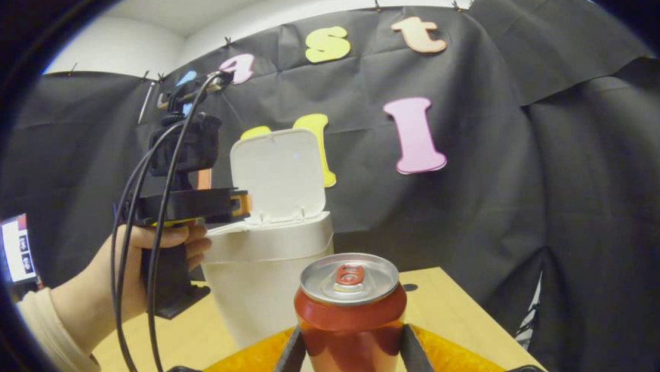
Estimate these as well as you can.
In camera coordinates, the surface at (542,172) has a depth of 60.1 cm.
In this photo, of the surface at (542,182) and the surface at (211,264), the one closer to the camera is the surface at (211,264).
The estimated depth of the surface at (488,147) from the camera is 69.6 cm.
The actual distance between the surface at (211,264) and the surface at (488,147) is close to 86.5 cm.
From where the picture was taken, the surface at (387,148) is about 78.5 cm away.
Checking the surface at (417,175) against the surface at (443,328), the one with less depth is the surface at (443,328).
